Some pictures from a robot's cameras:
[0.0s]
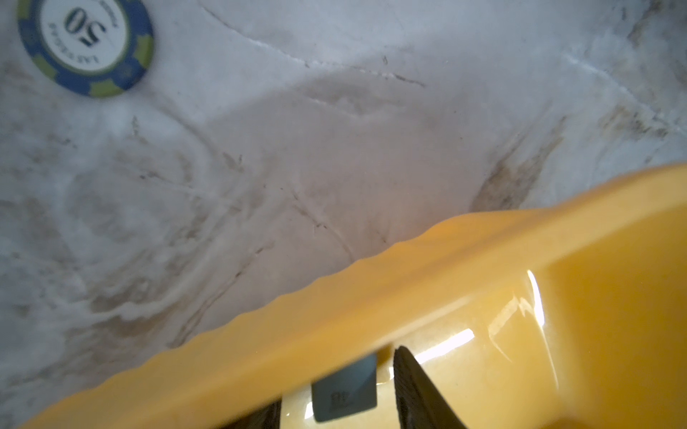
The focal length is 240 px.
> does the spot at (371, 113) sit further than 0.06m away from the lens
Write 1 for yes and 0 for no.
1
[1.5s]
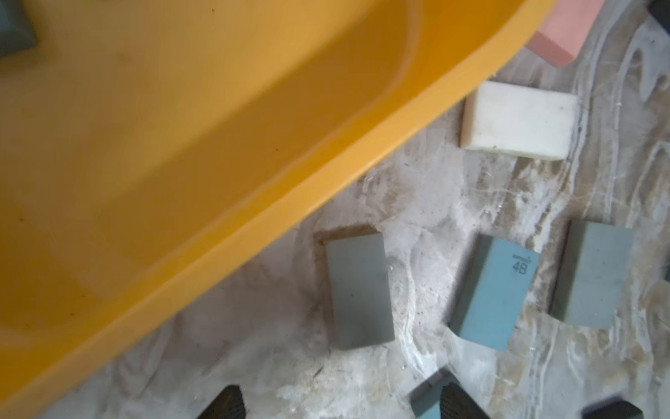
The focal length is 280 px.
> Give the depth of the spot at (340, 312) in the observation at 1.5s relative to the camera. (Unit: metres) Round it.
About 0.11m
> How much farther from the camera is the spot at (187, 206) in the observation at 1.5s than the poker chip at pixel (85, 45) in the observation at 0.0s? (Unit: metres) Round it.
0.04m
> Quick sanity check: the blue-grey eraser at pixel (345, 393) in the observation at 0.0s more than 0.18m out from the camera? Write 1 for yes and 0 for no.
0
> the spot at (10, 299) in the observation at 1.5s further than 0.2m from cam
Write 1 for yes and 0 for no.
0
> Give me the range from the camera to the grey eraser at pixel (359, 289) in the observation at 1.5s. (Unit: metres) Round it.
About 0.12m
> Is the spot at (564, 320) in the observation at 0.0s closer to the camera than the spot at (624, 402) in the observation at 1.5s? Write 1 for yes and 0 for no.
1
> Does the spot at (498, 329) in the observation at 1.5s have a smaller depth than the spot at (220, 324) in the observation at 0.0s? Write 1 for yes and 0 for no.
0
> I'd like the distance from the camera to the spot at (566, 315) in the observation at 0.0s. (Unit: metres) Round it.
About 0.10m
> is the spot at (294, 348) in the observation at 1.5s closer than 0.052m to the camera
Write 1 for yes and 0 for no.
0
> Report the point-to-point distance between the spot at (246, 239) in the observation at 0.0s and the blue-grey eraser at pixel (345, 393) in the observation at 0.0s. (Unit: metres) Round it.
About 0.07m
